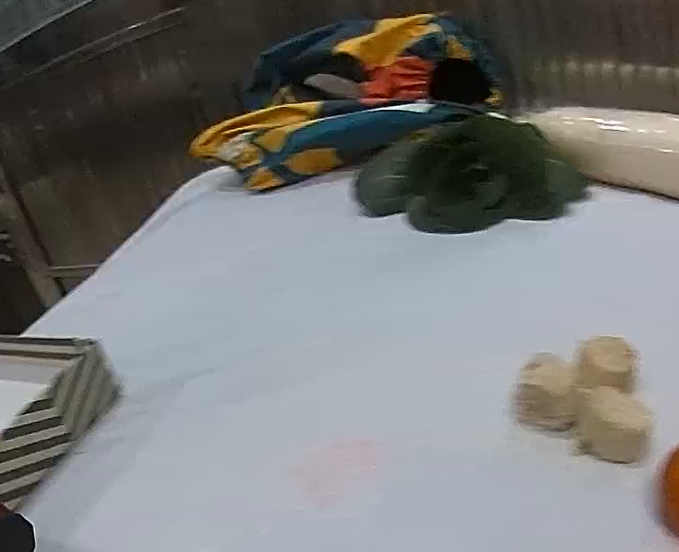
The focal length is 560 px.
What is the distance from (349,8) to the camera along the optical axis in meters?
0.656

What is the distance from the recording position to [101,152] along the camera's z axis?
0.945 metres

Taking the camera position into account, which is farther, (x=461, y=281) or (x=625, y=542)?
(x=461, y=281)

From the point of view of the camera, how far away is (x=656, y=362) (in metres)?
0.243

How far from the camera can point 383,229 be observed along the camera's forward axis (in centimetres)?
41.5

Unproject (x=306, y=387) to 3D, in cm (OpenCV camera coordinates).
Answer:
(-1.6, 5.4, 26.7)

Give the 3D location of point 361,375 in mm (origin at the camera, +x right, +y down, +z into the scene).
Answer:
(11, 47, 268)

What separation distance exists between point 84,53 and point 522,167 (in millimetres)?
749

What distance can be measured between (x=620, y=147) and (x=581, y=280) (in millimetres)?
167

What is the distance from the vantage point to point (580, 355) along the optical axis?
23.8 cm

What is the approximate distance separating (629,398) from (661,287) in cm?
13.0

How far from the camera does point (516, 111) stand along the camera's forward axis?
2.124ft

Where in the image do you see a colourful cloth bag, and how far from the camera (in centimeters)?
(363, 81), 60.6 centimeters

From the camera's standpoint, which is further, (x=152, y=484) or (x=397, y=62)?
(x=397, y=62)

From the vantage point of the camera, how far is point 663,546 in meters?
0.158

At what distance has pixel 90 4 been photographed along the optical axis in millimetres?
774

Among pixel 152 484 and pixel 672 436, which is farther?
pixel 152 484

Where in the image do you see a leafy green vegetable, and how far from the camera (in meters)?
[468,182], 0.416 meters

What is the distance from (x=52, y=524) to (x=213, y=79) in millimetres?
703
